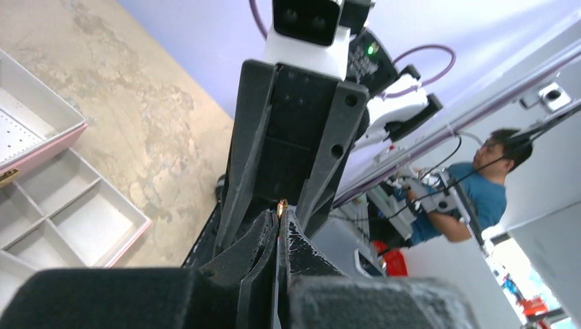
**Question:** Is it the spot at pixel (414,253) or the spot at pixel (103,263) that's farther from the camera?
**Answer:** the spot at pixel (414,253)

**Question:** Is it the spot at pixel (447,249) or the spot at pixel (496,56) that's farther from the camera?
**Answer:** the spot at pixel (447,249)

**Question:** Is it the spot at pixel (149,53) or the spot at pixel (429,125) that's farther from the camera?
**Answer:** the spot at pixel (429,125)

